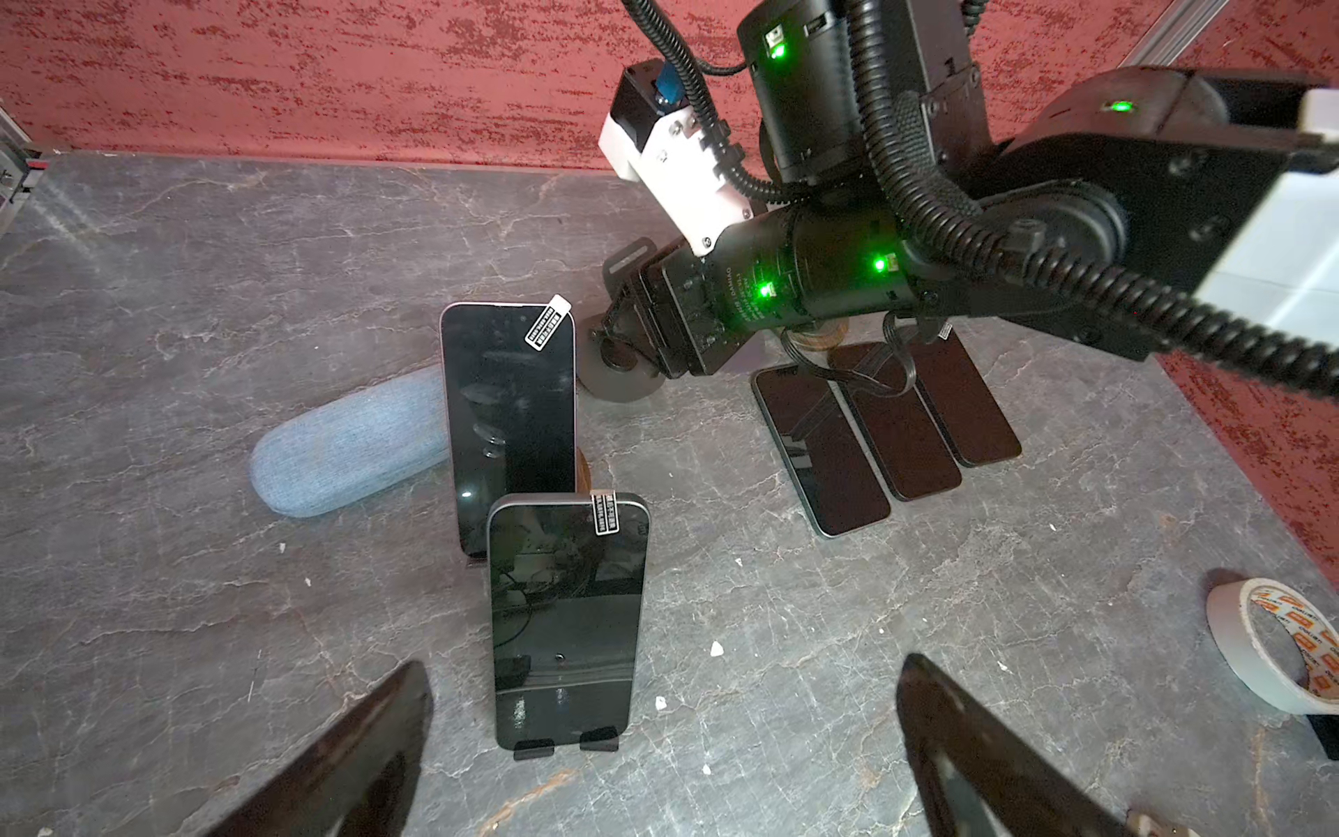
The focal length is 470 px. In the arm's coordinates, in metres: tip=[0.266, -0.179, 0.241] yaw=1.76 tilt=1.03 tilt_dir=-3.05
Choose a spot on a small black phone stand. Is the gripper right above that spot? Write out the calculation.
Small black phone stand: at (599, 740)
Where the gripper would land: (600, 714)
Offset right in the picture: about 0.001 m
Offset up in the picture: about -0.011 m
Picture right, in the arm's axes = (cos(yaw), sin(yaw)) = (cos(1.76), sin(1.76)) = (-0.188, 0.982)
Picture up, in the arm's axes = (-sin(yaw), cos(yaw)) = (-0.982, -0.188)
Move = offset right * picture right + offset up * picture up = 0.001 * (-0.188, 0.982) + (-0.011) * (-0.982, -0.188) = (0.011, 0.003) m
Goal = tip + move = (0.266, -0.179) + (0.011, 0.003) = (0.277, -0.176) m
Distance to move = sqrt(0.011^2 + 0.003^2) = 0.011 m
Lined up (within 0.02 m)? 0.011 < 0.02, so yes
